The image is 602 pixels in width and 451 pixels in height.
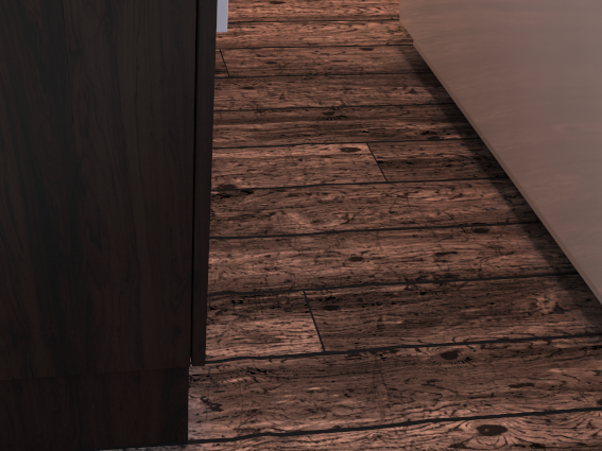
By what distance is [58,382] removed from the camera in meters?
1.44

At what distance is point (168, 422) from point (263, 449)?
176 millimetres

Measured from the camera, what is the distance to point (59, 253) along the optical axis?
1256 mm

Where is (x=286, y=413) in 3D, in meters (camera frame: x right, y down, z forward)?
(-0.03, 0.34, 1.68)

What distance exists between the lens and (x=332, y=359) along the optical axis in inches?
71.3

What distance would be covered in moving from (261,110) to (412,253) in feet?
2.44

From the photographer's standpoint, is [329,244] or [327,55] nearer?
[329,244]

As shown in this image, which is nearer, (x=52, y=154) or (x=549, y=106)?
(x=52, y=154)

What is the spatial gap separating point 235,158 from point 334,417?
36.8 inches

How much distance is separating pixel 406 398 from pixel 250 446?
319 mm

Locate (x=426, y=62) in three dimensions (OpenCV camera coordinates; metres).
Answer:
(0.38, -0.49, 2.95)

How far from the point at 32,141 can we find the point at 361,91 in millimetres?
1764

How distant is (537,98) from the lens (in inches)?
82.3

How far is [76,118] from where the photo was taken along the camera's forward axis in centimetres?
113

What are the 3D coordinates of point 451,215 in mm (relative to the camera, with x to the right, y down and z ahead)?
(357, -20, 2277)

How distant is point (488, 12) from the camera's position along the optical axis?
2317mm

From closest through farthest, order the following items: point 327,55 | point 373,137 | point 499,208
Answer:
1. point 499,208
2. point 373,137
3. point 327,55

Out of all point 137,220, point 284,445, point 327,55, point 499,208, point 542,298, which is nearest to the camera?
point 137,220

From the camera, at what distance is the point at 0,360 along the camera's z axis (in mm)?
1364

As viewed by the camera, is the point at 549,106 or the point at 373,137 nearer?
the point at 549,106

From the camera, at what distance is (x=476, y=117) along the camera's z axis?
2466mm

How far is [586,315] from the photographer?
6.54 feet

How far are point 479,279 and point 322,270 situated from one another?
0.34m
